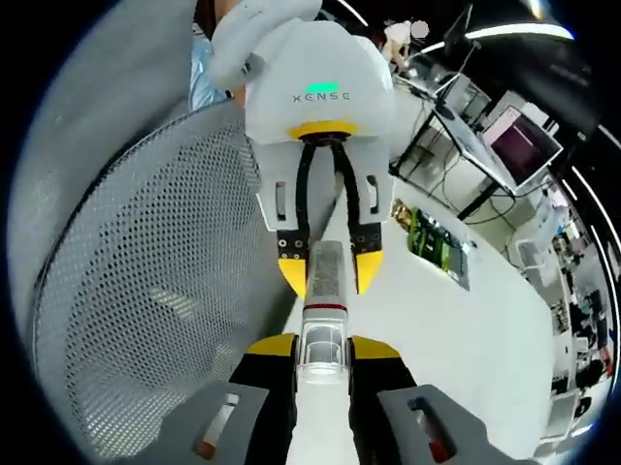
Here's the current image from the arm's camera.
I need to know if the green packet @ (433, 242) is closer than 70 centimetres to the camera.
Yes.
I need to know if the surface at (312, 286) is closer than 30 centimetres to the camera.
Yes.
I need to know if the surface at (358, 166) is closer than 5 centimetres to the camera.
No.
I need to know if the surface at (311, 130) is closer than 10 centimetres to the camera.
Yes.
I need to know if the surface at (443, 179) is closer than 240 centimetres to the camera.
Yes.
I need to know if the surface at (173, 121) is closer than 20 centimetres to the camera.
Yes.
Distance, the green packet @ (433, 242) to the surface at (312, 286)? No need to be exact. Spell it out.
Twenty-seven centimetres.
